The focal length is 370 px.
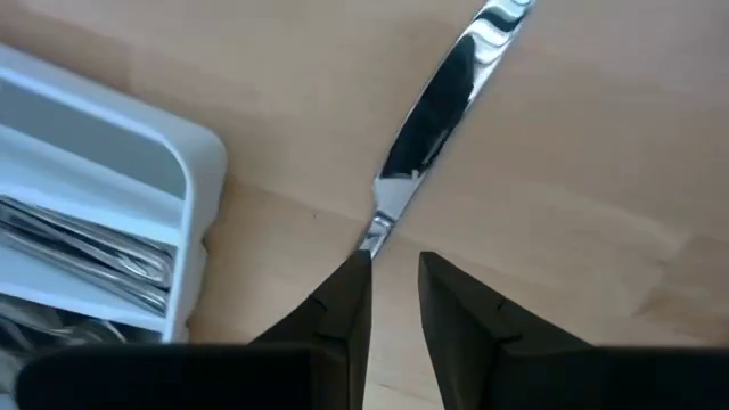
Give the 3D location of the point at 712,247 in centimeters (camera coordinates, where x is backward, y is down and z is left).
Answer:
(-16.0, 1.9, -15.3)

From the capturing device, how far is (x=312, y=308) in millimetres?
69

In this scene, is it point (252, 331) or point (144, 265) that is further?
point (252, 331)

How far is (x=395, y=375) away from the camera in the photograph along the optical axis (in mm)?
218

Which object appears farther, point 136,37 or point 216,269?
point 216,269

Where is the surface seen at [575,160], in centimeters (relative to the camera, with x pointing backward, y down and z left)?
(-15.7, -1.9, -9.1)

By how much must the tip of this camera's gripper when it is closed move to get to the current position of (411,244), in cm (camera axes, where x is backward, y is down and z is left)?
(-7.5, 0.1, -1.4)

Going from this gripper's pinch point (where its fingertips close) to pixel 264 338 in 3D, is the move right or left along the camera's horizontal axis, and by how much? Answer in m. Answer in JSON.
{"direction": "left", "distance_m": 0.026}

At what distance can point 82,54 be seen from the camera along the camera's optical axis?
176 millimetres

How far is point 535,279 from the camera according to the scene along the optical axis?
18.0cm

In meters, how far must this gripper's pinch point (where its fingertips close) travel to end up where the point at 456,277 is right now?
0.03

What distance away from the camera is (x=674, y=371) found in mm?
34

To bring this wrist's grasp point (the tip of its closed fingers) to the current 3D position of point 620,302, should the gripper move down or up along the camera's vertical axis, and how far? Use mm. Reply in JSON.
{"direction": "down", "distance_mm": 28}

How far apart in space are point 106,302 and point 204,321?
5.3 centimetres

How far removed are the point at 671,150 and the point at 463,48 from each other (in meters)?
0.09

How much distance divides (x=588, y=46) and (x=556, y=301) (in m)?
0.12

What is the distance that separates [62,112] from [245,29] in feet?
0.35

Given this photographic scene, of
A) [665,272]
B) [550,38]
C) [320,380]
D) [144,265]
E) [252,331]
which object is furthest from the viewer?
[252,331]

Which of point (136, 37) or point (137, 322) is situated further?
point (137, 322)

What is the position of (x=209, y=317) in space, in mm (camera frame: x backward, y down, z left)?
(-225, 68, 93)

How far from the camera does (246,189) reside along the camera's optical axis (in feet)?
0.62

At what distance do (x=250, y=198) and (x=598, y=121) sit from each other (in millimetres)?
162

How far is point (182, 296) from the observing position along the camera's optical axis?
0.16 m

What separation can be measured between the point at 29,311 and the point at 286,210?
16.1 cm

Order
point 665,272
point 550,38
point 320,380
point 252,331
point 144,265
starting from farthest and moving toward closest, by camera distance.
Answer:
point 252,331 > point 144,265 > point 665,272 > point 550,38 > point 320,380

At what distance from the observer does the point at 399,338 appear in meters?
0.21

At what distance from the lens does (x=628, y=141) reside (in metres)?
0.15
